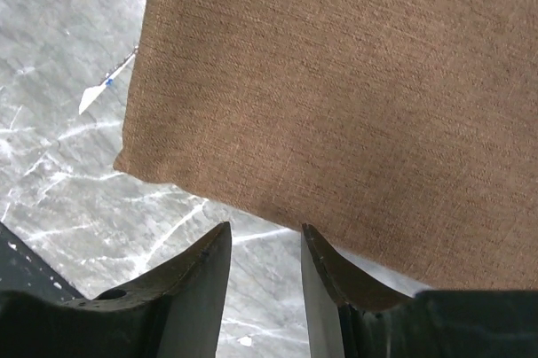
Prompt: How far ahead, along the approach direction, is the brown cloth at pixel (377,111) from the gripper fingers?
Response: 46 mm

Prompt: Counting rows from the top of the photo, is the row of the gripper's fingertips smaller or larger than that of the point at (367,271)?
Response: Smaller

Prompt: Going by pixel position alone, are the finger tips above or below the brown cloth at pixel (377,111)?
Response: Below

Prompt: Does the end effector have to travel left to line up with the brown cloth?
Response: No

